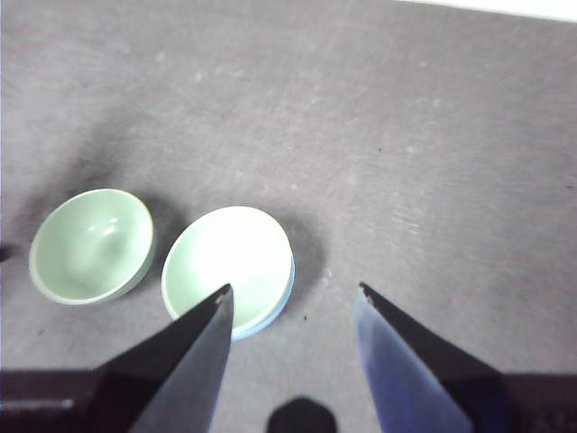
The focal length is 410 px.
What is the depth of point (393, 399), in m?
0.10
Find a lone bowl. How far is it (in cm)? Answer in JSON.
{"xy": [91, 244], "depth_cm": 49.5}
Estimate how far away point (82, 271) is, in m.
0.49
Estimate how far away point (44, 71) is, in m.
0.64
